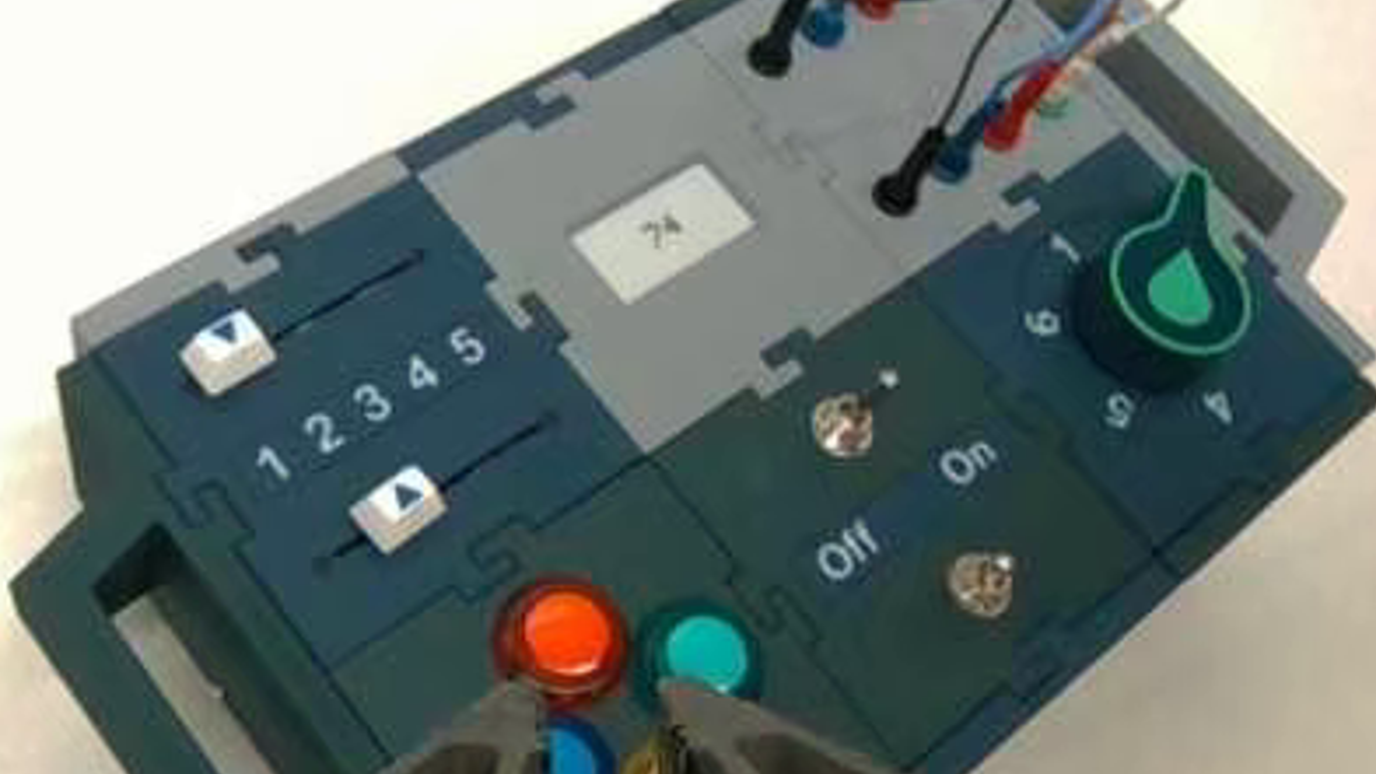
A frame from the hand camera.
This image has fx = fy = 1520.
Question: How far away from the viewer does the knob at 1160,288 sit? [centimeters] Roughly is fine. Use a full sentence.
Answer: The estimated depth of the knob at 1160,288 from the camera is 42 centimeters.

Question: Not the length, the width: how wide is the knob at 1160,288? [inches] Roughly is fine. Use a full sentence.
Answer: The true width of the knob at 1160,288 is 2 inches.

